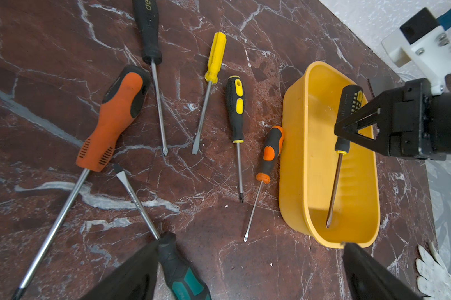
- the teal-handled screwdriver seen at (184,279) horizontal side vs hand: left
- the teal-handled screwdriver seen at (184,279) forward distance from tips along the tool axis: 41 millimetres
